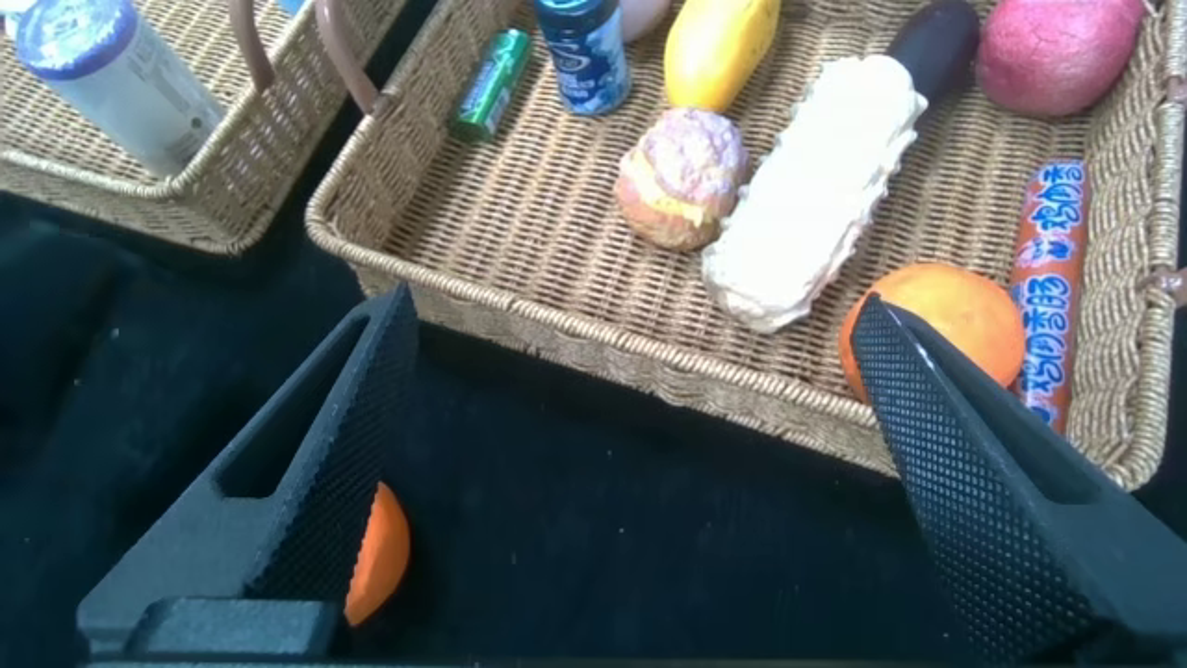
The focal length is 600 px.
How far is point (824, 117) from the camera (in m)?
0.295
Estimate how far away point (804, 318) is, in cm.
33.5
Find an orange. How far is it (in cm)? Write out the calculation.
Pixel: (381, 566)
Endpoints: (366, 618), (398, 504)
Span in the image = √((398 − 366)² + (618 − 504)²) = 118 px
Physical span ≈ 5.3 cm
Distance from the camera = focal length × physical span ÷ span in the image = 600 × 5.3 ÷ 118 = 26.9 cm
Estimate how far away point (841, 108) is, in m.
0.295
